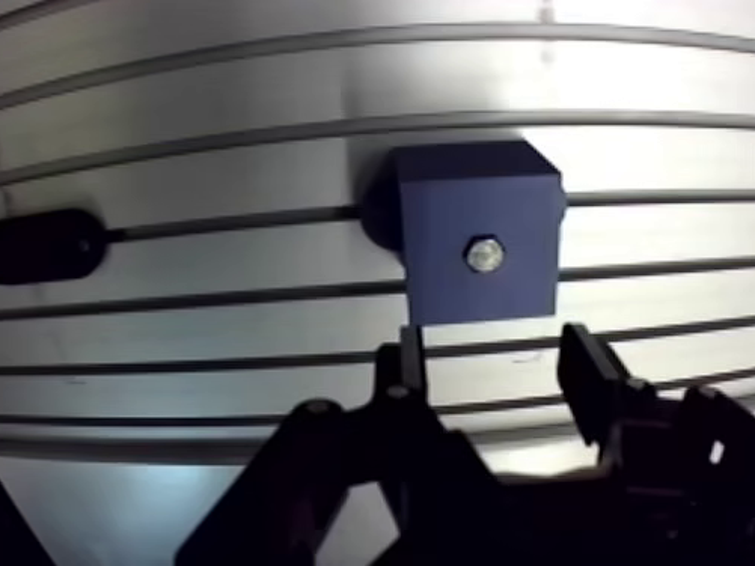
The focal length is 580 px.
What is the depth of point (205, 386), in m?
0.387
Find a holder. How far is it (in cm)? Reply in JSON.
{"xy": [39, 246], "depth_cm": 32.0}
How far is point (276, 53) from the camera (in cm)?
29.0
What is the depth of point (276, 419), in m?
0.404
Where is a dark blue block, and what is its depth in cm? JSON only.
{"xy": [472, 188], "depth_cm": 25.4}
